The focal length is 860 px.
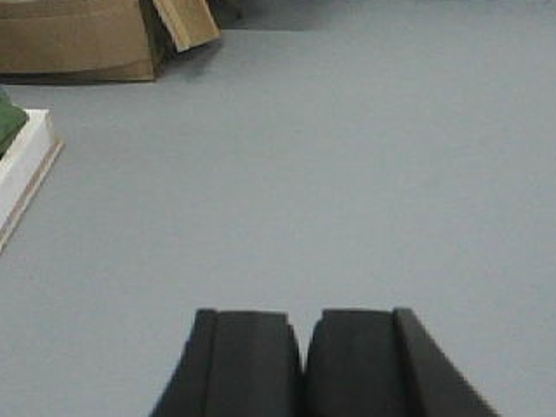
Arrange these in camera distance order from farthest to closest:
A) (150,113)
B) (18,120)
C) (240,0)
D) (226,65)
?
(240,0)
(226,65)
(150,113)
(18,120)

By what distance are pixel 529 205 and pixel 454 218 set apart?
0.503 ft

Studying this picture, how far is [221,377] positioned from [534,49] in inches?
88.37

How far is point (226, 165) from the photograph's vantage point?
71.30 inches

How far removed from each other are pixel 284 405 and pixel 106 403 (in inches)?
49.05

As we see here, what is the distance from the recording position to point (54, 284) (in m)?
1.526

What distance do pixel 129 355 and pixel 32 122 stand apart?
641mm

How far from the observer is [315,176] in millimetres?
1770

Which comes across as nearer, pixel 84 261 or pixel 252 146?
pixel 84 261

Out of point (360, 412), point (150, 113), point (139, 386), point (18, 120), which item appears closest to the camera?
point (360, 412)

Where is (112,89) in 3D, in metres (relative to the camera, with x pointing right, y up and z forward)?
(-0.406, 0.292, 2.110)

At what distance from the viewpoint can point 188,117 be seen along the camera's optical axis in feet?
6.516

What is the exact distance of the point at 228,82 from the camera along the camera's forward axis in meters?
2.124

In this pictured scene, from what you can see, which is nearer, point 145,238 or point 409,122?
point 145,238

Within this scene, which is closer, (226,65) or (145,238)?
(145,238)

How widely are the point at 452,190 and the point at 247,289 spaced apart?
0.488m

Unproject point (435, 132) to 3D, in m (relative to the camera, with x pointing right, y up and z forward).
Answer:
(0.347, 0.167, 1.893)

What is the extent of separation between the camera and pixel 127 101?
2058 mm

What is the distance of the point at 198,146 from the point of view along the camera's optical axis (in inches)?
73.98

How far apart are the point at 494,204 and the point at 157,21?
965 millimetres

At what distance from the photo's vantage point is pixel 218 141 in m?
1.896

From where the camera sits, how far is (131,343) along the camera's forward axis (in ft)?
4.601

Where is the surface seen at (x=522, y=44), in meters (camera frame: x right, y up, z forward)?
(0.643, 0.433, 2.240)
